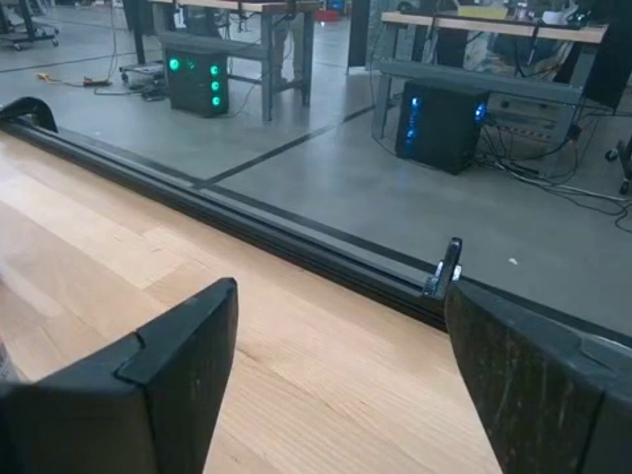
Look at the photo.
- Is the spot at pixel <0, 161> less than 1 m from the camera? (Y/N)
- Y
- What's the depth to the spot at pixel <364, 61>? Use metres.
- roughly 4.81 m
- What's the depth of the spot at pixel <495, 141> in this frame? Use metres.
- roughly 3.14 m
